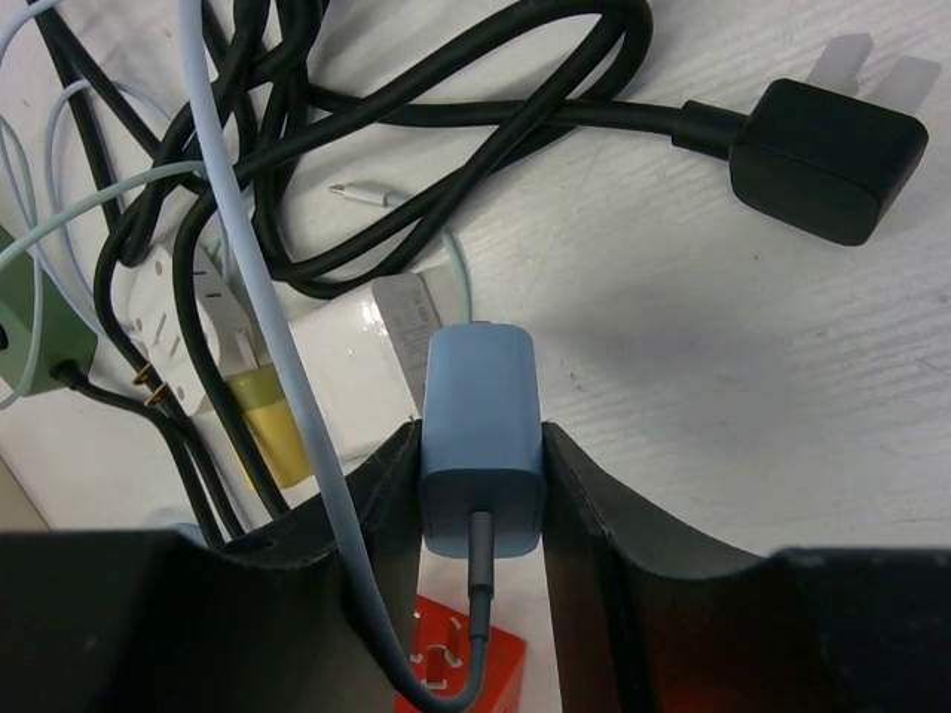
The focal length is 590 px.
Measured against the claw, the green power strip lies left.
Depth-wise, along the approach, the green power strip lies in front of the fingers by 116 millimetres.
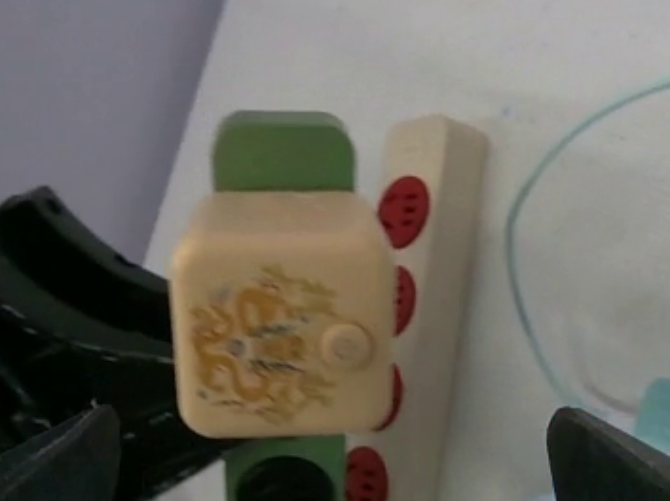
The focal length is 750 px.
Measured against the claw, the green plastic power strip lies left.
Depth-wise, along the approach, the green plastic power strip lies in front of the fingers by 49 millimetres.
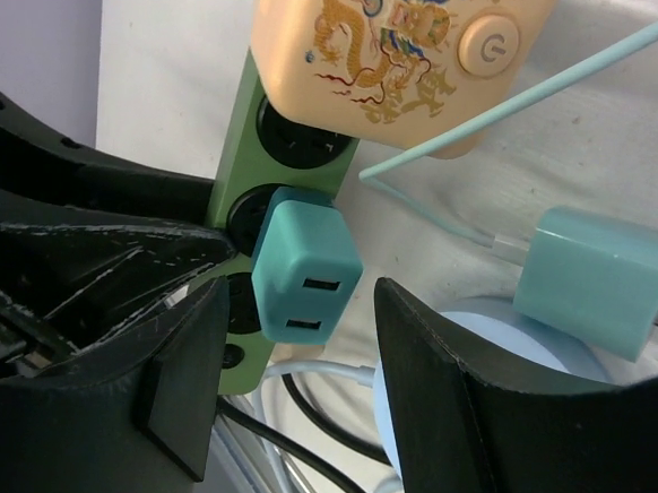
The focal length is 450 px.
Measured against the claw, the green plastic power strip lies left.
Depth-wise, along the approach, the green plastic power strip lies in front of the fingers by 40 millimetres.
